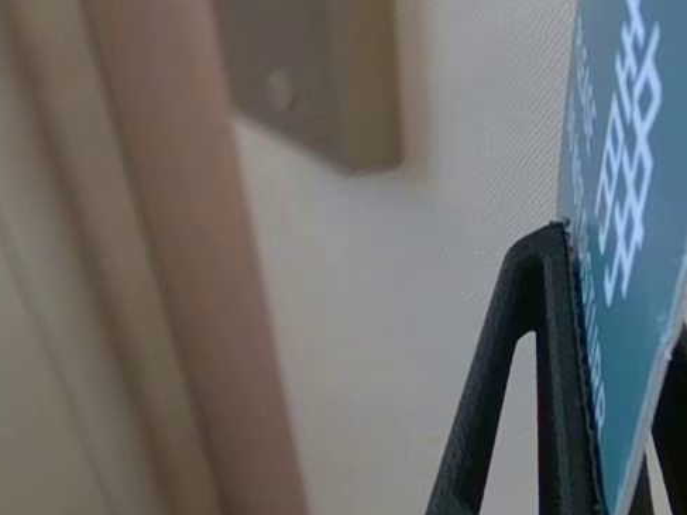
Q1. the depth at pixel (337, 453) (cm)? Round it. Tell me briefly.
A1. Roughly 45 centimeters from the viewpoint.

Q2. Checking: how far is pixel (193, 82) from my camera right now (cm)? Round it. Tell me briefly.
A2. 56 centimeters from the camera.

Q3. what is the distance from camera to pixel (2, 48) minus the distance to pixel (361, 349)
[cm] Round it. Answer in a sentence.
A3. It's 26 centimeters farther away.

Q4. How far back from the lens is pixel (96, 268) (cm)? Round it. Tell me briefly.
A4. Close to 75 centimeters.

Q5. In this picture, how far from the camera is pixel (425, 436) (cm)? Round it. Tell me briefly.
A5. Depth: 37 centimeters.

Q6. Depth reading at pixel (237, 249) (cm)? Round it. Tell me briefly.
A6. 62 centimeters from the camera.

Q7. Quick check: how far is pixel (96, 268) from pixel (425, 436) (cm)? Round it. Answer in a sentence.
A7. They're about 45 centimeters apart.

